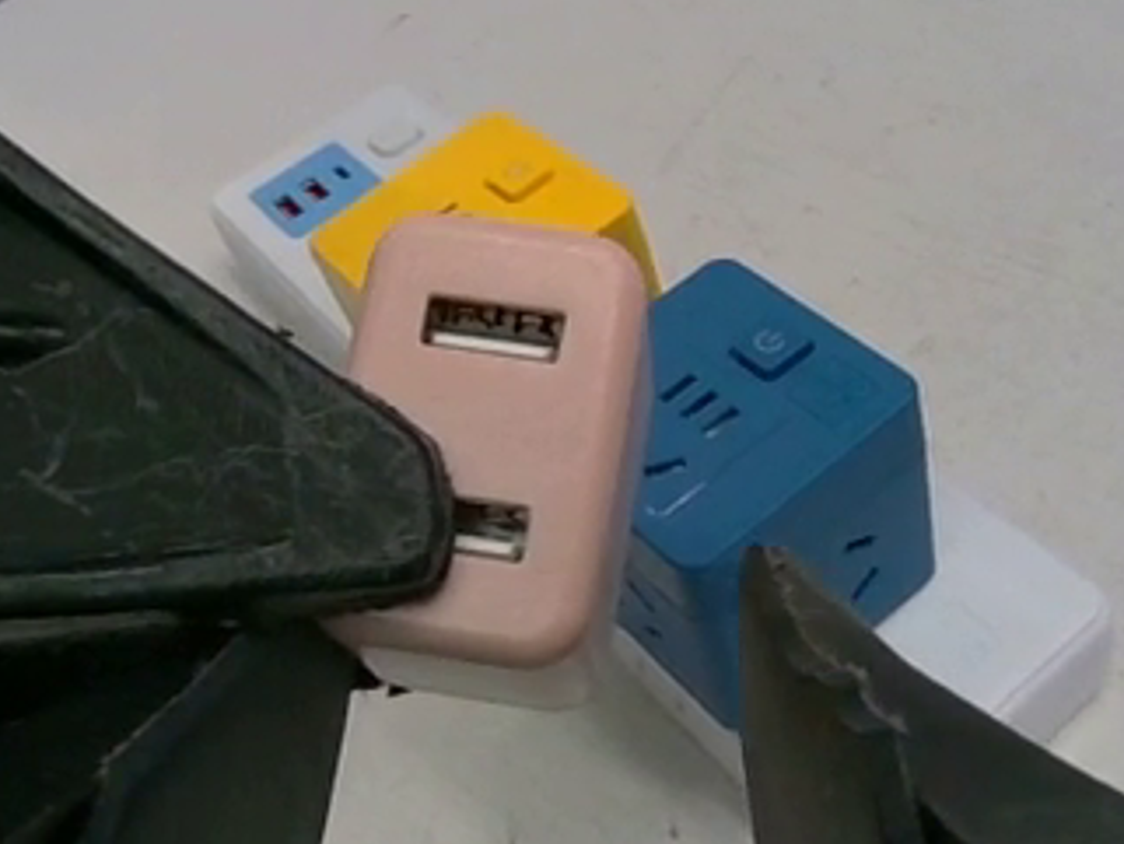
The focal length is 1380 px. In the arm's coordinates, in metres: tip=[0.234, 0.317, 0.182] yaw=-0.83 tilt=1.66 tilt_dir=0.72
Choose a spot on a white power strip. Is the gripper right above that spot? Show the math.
White power strip: pixel (1006, 625)
Where the gripper would land: (541, 579)
Gap right in the picture ~ 0.061 m
Gap up in the picture ~ 0.076 m (as if seen from straight overhead; perspective puts the point's pixel below the landing spot)
Picture right, in the arm's axes = (cos(yaw), sin(yaw)) = (cos(-0.83), sin(-0.83)) = (0.675, -0.738)
Picture up, in the arm's axes = (-sin(yaw), cos(yaw)) = (0.738, 0.675)
Move = gap right * picture right + gap up * picture up = 0.061 * (0.675, -0.738) + 0.076 * (0.738, 0.675) = (0.097, 0.006) m
Goal = tip + move = (0.234, 0.317) + (0.097, 0.006) = (0.331, 0.323) m
Length of the move = sqrt(0.097**2 + 0.006**2) = 0.097 m
Lined up (within 0.02 m)? 0.097 >= 0.02, so no
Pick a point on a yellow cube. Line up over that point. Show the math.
Yellow cube: pixel (495, 169)
Where the gripper would land: (541, 579)
Gap right in the picture ~ -0.034 m
Gap up in the picture ~ 0.173 m
Picture right, in the arm's axes = (cos(yaw), sin(yaw)) = (cos(-0.83), sin(-0.83)) = (0.675, -0.738)
Picture up, in the arm's axes = (-sin(yaw), cos(yaw)) = (0.738, 0.675)
Move = gap right * picture right + gap up * picture up = -0.034 * (0.675, -0.738) + 0.173 * (0.738, 0.675) = (0.105, 0.142) m
Goal = tip + move = (0.234, 0.317) + (0.105, 0.142) = (0.339, 0.459) m
Length of the move = sqrt(0.105**2 + 0.142**2) = 0.177 m
Lined up already (within 0.02 m)? 0.177 >= 0.02, so no
